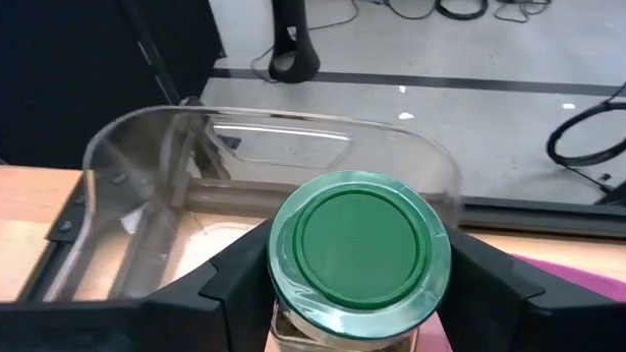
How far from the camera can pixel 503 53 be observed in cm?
170.1

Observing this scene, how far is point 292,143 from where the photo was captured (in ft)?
0.570

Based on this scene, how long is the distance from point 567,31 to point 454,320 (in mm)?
2328

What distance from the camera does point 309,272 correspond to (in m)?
0.075

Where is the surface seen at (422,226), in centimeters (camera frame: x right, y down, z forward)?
(2.7, 1.2, 8.2)

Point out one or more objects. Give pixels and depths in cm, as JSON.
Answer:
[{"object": "green-lidded jar", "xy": [357, 250], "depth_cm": 7.8}]

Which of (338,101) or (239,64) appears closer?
(338,101)

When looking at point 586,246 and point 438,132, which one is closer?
point 586,246

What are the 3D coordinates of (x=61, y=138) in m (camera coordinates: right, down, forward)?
(-0.666, -0.099, 0.869)

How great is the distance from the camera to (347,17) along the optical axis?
1936 millimetres

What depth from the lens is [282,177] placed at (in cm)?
20.7

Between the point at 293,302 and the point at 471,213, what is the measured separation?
19.2 centimetres

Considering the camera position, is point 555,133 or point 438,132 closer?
point 555,133

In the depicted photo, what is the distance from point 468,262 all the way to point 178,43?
149.1 centimetres

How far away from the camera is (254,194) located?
0.236 m

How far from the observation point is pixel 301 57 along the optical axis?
158.2 cm

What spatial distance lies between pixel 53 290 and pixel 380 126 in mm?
224

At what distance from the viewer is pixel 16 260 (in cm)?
23.8
